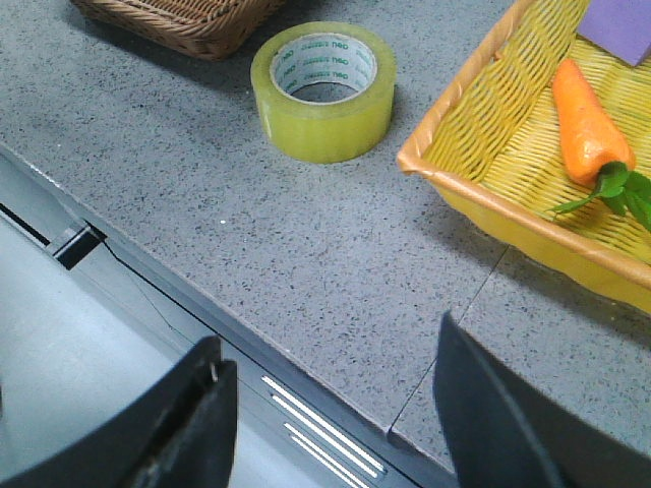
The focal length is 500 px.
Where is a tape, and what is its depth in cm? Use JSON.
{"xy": [312, 53], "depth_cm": 41.6}
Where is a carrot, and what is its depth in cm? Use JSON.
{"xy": [597, 155], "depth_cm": 32.3}
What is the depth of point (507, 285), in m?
0.33
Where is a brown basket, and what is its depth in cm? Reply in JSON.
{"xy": [204, 29], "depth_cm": 38.7}
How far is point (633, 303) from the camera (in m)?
0.28
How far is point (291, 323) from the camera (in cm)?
32.4
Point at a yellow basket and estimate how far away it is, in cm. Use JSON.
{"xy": [484, 144], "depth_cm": 35.3}
